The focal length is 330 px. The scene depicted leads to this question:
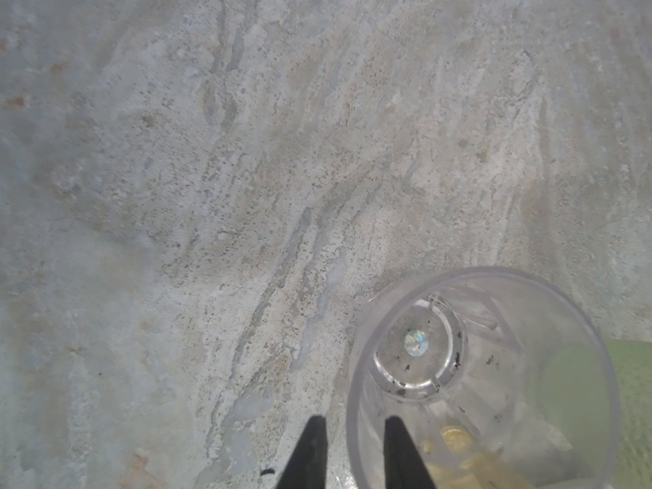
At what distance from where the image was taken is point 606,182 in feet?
0.612

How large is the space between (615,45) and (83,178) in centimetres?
31.5

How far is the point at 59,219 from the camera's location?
18.7cm

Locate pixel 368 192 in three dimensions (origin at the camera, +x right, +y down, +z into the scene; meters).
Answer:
(0.025, -0.027, 0.187)

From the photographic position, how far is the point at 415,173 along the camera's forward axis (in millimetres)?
187

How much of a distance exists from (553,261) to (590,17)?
0.144 metres

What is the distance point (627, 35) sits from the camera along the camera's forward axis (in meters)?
0.189

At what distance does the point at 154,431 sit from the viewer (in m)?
0.184

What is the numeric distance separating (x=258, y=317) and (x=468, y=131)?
0.508ft

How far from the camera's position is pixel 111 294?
0.186 metres

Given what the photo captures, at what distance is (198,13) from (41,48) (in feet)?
0.267

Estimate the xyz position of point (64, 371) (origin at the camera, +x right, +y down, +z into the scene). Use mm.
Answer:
(-132, 60, 185)

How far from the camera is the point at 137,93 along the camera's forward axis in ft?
0.619

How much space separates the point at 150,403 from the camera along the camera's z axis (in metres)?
0.185

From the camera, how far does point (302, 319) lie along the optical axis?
18.5 centimetres

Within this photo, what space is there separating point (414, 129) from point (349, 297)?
0.318 feet

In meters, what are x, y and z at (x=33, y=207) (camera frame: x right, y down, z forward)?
(-0.148, -0.018, 0.187)

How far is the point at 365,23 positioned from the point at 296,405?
8.02 inches
